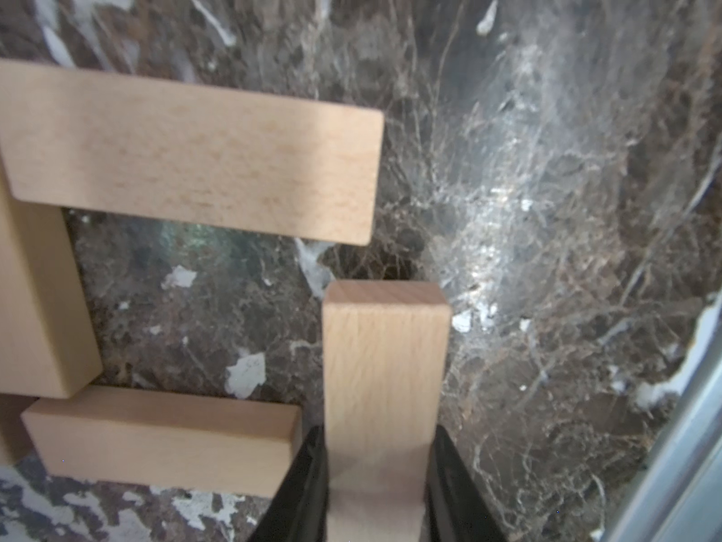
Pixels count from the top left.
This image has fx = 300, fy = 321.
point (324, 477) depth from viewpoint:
7.9 cm
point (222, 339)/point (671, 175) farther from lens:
point (222, 339)
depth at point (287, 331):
10.4 cm
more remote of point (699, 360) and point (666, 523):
point (666, 523)
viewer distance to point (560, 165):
7.9 cm
